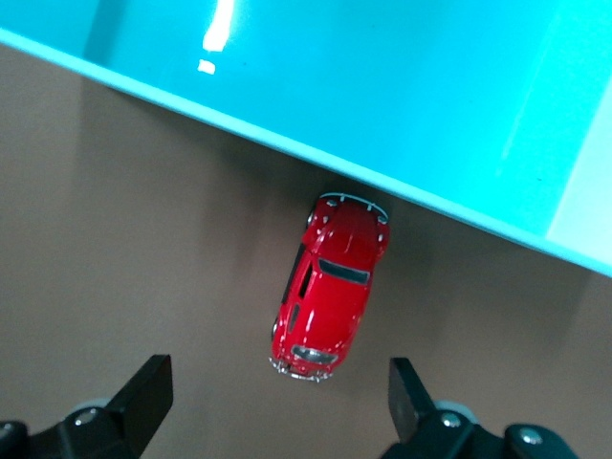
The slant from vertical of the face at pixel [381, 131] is 90 degrees.
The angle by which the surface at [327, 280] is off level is 6 degrees.
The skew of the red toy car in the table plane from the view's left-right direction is 67 degrees.
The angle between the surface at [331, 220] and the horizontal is 33 degrees.
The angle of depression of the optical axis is 80 degrees.
